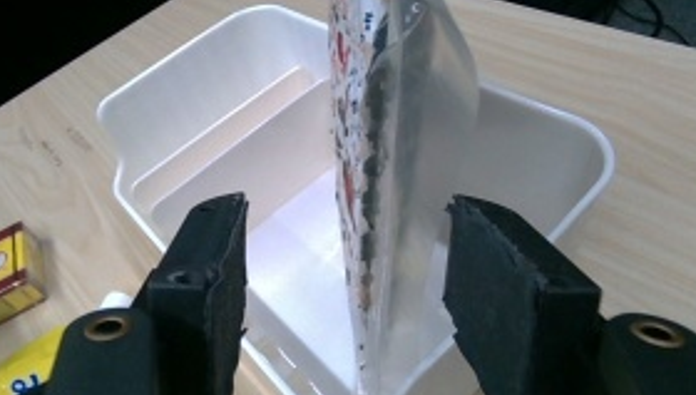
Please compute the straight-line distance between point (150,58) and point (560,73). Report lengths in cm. They're about 35.9cm apart.
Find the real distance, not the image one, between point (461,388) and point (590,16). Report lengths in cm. About 143.3cm.
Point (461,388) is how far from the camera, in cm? I'd estimate 20.9cm.
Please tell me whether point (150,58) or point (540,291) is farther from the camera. Point (150,58) lies farther out.
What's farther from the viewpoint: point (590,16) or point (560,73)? That's point (590,16).
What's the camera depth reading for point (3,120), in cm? I'd say 49.2cm.
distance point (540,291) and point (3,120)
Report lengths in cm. It's about 55.8cm.
